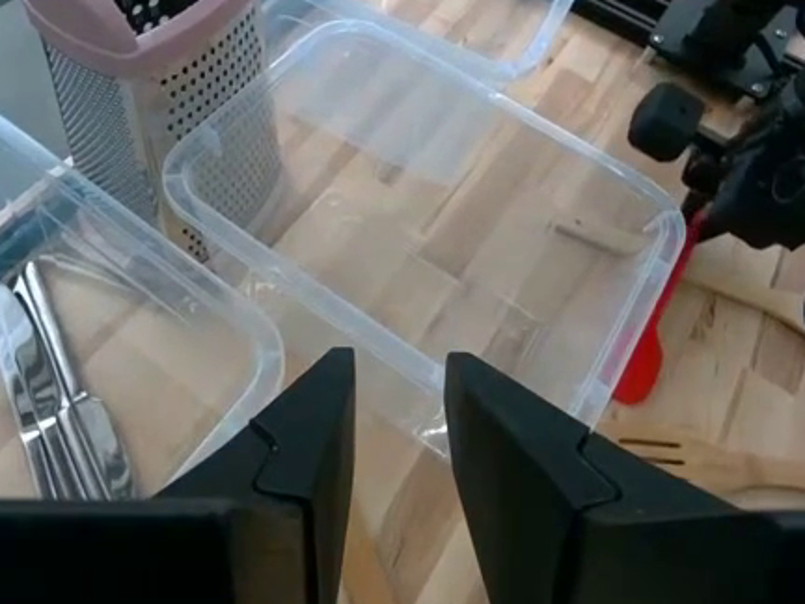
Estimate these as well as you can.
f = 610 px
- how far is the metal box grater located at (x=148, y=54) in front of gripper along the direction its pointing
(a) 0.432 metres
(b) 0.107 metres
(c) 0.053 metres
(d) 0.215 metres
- d
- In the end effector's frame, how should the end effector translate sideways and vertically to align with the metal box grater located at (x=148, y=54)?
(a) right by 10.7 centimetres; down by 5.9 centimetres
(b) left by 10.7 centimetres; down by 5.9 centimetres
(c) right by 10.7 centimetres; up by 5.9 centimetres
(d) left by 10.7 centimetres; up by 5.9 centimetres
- d
